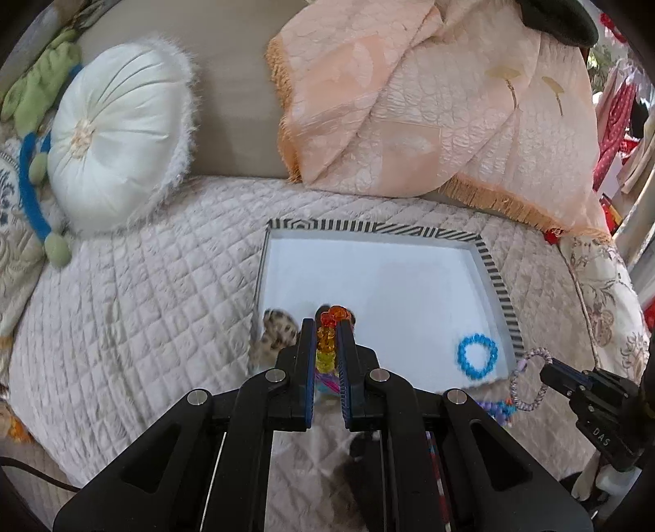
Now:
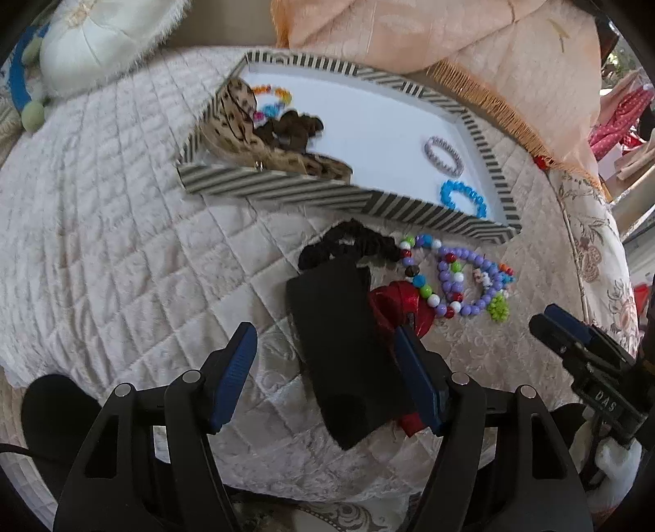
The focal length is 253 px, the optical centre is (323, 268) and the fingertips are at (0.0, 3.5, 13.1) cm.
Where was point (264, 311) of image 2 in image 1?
[330, 483]
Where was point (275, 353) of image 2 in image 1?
[340, 505]
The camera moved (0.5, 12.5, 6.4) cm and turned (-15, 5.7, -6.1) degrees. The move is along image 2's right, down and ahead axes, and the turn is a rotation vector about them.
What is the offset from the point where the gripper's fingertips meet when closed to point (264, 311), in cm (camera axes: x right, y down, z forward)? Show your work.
In image 1: (330, 483)
Lens distortion: too large to triangulate
Depth ≈ 16.0 cm
Right of the camera ≈ -3.9 cm
Down from the camera ≈ 2.8 cm
Offset = (right, down, depth) − fingertips = (-3.9, 2.8, 16.0) − (0.0, 3.5, 13.1) = (-3.9, -0.7, 2.9) cm
If I closed now, would that point be between the fingertips? no
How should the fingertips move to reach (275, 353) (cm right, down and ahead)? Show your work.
In image 1: (340, 505)
Lens distortion: too large to triangulate
Depth ≈ 15.1 cm
Right of the camera ≈ -3.0 cm
Down from the camera ≈ 5.4 cm
Offset = (right, down, depth) − fingertips = (-3.0, 5.4, 15.1) − (0.0, 3.5, 13.1) = (-3.0, 1.9, 2.0) cm
If I closed now, would that point be between the fingertips? no
